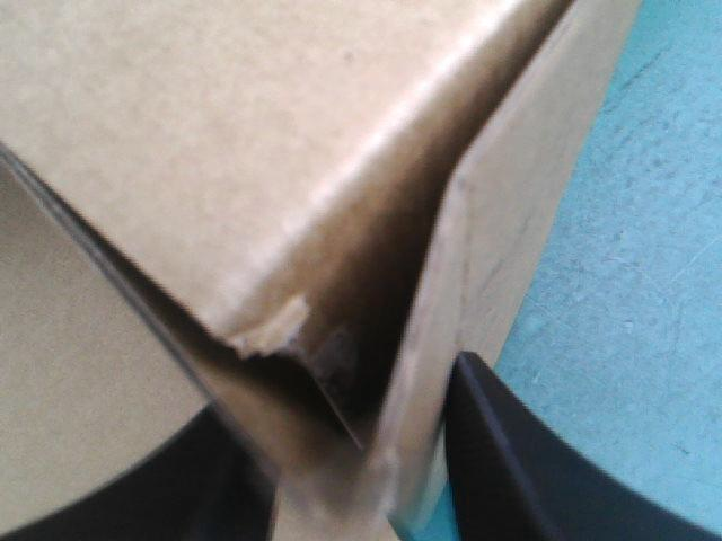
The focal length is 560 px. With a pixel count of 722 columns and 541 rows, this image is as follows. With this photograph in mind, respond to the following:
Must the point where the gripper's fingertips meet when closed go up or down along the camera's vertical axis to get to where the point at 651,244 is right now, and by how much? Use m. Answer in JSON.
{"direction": "up", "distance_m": 0.032}

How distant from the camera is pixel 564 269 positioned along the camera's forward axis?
24.1cm

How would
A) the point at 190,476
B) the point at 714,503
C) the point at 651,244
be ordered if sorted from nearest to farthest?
the point at 190,476
the point at 714,503
the point at 651,244

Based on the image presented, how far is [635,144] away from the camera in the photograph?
0.830ft

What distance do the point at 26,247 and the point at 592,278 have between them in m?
0.28

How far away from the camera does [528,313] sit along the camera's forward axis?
237 mm

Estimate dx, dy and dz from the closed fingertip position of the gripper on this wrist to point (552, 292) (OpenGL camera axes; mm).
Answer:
(81, 12, -116)

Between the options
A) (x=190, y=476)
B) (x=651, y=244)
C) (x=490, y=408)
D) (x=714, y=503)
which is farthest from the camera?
(x=651, y=244)

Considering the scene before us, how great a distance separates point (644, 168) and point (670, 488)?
0.13 meters

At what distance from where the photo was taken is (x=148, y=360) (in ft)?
0.85

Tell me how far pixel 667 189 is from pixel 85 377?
27.5 cm

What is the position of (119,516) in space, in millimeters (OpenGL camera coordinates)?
(-27, -30, -63)

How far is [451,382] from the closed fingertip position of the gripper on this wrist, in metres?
0.02

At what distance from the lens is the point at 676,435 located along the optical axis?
0.21 metres

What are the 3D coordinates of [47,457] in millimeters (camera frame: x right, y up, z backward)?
(-140, -96, -253)

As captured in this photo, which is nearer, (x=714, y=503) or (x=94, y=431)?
(x=714, y=503)

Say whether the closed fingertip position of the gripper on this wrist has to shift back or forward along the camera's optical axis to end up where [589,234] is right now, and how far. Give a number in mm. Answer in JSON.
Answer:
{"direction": "forward", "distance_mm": 121}

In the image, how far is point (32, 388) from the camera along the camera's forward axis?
10.45 inches

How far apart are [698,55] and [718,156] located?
0.05 metres

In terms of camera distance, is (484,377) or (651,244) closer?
(484,377)

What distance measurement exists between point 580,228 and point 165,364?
0.20m

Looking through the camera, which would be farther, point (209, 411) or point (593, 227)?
point (593, 227)

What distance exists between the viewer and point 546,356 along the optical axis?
23.0cm

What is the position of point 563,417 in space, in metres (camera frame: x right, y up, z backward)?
(0.080, -0.069, -0.222)

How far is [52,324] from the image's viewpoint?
0.27 m

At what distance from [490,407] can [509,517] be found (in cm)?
2.1

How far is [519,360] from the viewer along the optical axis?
23.2 centimetres
